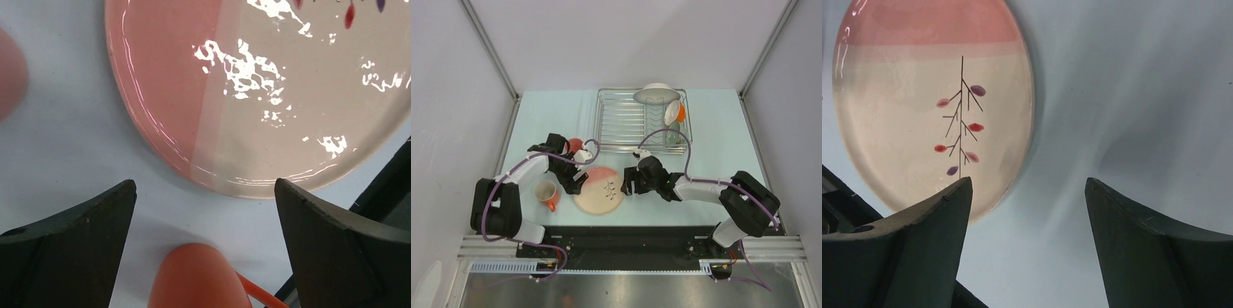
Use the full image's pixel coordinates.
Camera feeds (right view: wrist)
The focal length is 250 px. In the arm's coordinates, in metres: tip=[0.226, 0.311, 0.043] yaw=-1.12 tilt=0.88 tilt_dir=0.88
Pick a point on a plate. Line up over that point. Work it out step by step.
Plate: at (932, 97)
Where the gripper would land: (1044, 171)
Error right in the picture ≈ -0.102 m
Error up in the picture ≈ 0.056 m
Picture right, in the arm's axes = (cos(yaw), sin(yaw)) = (cos(-1.12), sin(-1.12)) = (0.436, -0.900)
Picture up, in the arm's axes = (-sin(yaw), cos(yaw)) = (0.900, 0.436)
Move = error right * picture right + error up * picture up = -0.102 * (0.436, -0.900) + 0.056 * (0.900, 0.436) = (0.006, 0.116) m
Goal = tip + move = (0.226, 0.311) + (0.006, 0.116) = (0.232, 0.427) m
Length of the move = sqrt(0.006^2 + 0.116^2) = 0.116 m
Lined up already (within 0.02 m)? 0.116 >= 0.02, so no
